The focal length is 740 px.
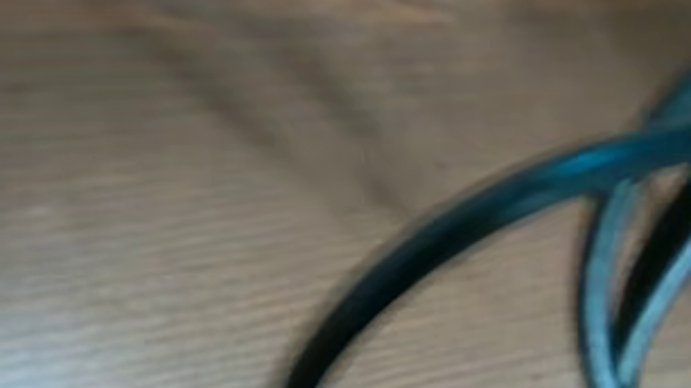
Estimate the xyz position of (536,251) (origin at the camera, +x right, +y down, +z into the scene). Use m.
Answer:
(0.078, 0.024, 0.307)

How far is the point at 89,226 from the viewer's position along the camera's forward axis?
0.714 ft

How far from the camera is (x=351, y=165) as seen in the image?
0.264 meters

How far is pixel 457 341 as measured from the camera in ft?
0.936

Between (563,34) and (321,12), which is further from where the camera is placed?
(563,34)

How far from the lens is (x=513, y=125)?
11.88 inches

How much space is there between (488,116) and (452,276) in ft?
0.213

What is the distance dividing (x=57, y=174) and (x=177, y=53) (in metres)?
0.054

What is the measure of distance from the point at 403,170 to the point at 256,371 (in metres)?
0.091

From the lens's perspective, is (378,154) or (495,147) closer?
(378,154)

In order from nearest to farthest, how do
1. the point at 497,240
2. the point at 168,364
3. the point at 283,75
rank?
the point at 168,364 < the point at 283,75 < the point at 497,240

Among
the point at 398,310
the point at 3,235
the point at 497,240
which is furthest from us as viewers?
the point at 497,240

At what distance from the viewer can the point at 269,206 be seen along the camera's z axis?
24.8 centimetres

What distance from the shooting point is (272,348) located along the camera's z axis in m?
0.247

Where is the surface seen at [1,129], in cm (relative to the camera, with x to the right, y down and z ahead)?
(-9.9, -1.9, 20.6)

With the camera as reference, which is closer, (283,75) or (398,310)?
(283,75)

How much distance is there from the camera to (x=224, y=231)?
0.239 m

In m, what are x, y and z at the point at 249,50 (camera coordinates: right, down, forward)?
(-0.032, -0.047, 0.246)

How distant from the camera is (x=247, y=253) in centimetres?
24.3

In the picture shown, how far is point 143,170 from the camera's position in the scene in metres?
0.227

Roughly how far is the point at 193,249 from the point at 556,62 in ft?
0.569

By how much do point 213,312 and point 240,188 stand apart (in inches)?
1.65

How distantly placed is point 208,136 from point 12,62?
6.3 cm
